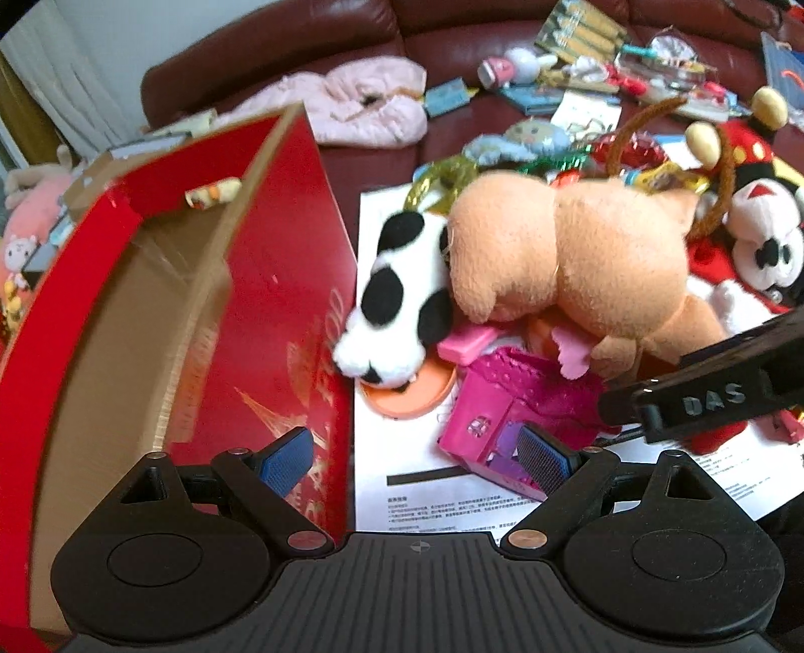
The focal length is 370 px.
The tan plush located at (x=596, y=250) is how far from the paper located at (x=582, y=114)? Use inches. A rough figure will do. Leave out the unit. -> 23
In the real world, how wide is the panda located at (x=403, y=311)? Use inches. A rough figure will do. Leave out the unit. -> 3
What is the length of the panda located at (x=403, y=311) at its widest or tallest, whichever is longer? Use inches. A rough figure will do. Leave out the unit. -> 6
